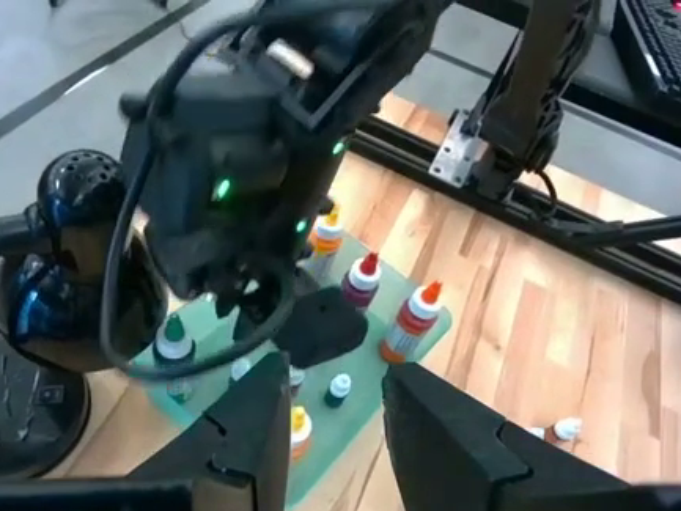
The approach depth from the fingertips to the black round-based stand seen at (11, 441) is about 0.228 m.
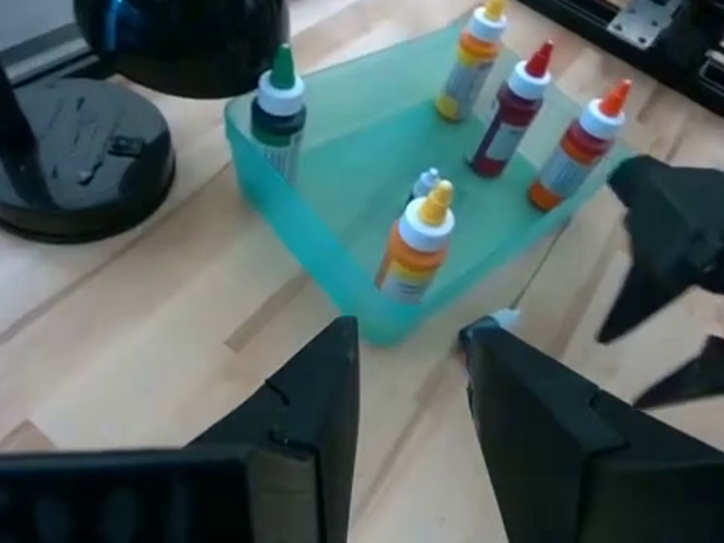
The approach depth from the fingertips to the teal tray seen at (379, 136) is about 0.361 m.
